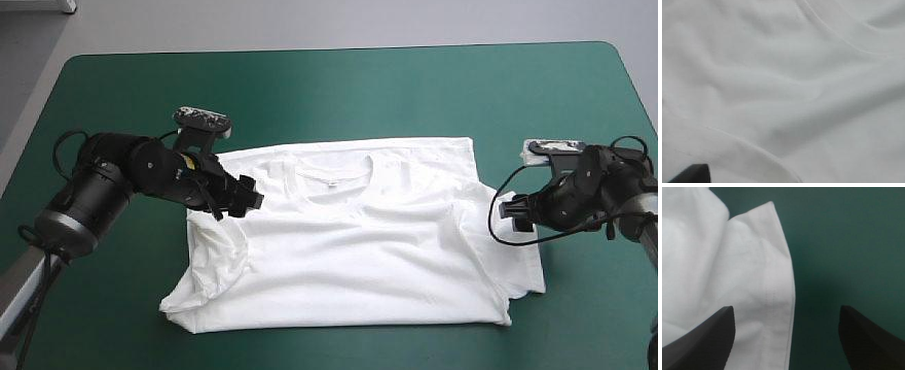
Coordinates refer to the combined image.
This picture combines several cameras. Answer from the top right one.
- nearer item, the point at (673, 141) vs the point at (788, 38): point at (673, 141)
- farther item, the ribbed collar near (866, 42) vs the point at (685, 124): ribbed collar near (866, 42)
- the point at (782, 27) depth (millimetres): 259
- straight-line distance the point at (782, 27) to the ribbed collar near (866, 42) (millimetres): 66
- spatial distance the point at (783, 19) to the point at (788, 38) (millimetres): 15
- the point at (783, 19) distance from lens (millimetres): 260
